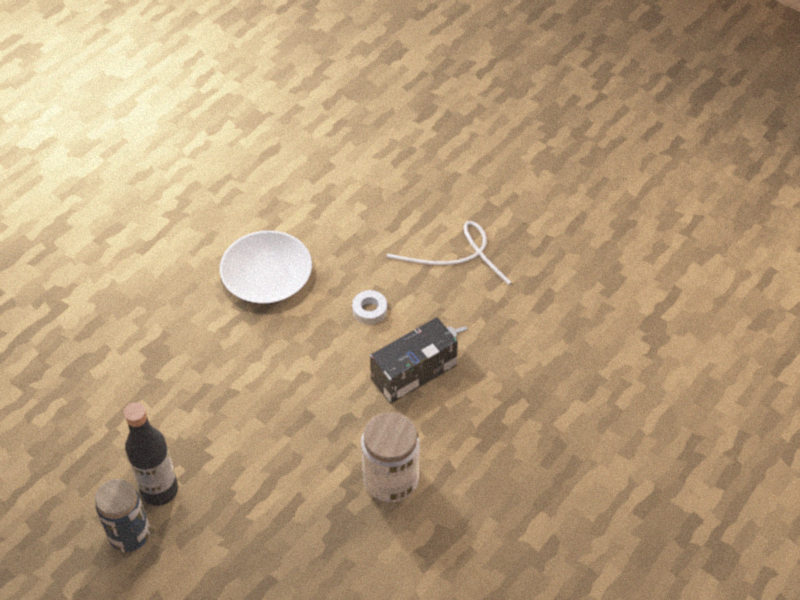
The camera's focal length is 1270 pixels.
Q: Which sits further from the lens, the bottle at column 149, row 458 or the bowl at column 265, row 266?
A: Comparing the bowl at column 265, row 266 with the bottle at column 149, row 458, the object at greater depth is the bowl.
Q: Between the bottle at column 149, row 458 and the box at column 413, row 360, what's the distance?
A: Measured point to point, the bottle at column 149, row 458 and the box at column 413, row 360 are 1.5 ft apart.
Q: Estimate the camera's range to the box at column 413, row 360.
A: The distance from the camera to the box at column 413, row 360 comes out to 6.7 ft.
Q: What is the distance between the camera and the spot at pixel column 296, row 250?
A: The distance from the camera to the spot at pixel column 296, row 250 is 7.4 ft.
